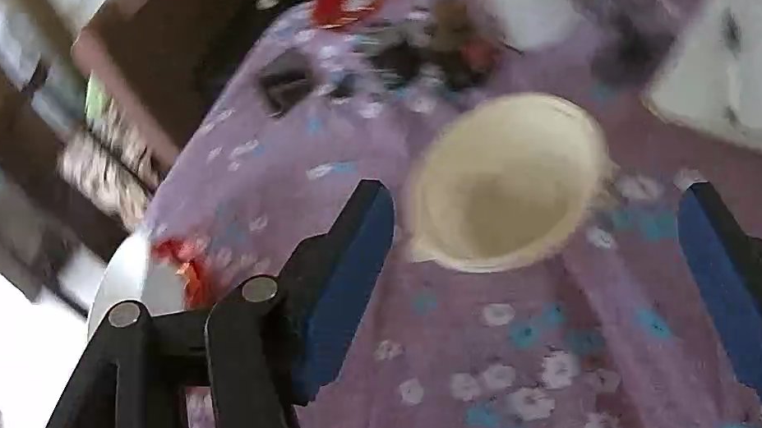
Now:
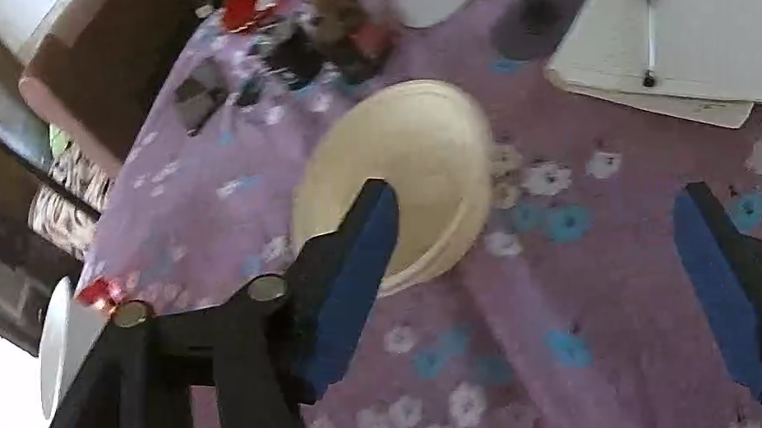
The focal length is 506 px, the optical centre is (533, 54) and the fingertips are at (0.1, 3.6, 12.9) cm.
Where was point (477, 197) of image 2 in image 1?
[582, 198]
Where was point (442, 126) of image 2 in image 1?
[562, 138]
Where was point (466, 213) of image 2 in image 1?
[572, 211]
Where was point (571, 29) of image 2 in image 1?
[663, 67]
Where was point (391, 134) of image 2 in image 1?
[514, 140]
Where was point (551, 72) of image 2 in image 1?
[649, 102]
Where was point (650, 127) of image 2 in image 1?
[728, 154]
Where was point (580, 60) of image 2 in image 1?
[673, 94]
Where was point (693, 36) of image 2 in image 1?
out of view
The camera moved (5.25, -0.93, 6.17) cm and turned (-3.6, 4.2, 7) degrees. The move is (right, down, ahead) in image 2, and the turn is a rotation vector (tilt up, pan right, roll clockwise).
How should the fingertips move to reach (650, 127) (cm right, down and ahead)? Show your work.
In image 1: (728, 154)
Lens distortion: too large to triangulate
Estimated depth ≈ 29.5 cm
Right of the camera ≈ 7.0 cm
Down from the camera ≈ 4.4 cm
From the fingertips = (right, down, depth) - fingertips = (7.0, 4.4, 29.5) - (0.1, 3.6, 12.9) = (6.9, 0.8, 16.6) cm
Between the fingers? no
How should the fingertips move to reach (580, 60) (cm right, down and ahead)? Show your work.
In image 1: (673, 94)
Lens distortion: too large to triangulate
Estimated depth ≈ 33.9 cm
Right of the camera = (x - centre x) · depth / focal length = (580 - 533) · 33.9 / 506 = 3.1 cm
Down from the camera = (y - centre y) · depth / focal length = (60 - 54) · 33.9 / 506 = 0.4 cm
From the fingertips = (right, down, depth) - fingertips = (3.1, 0.4, 33.9) - (0.1, 3.6, 12.9) = (3.0, -3.2, 21.0) cm
Between the fingers? no
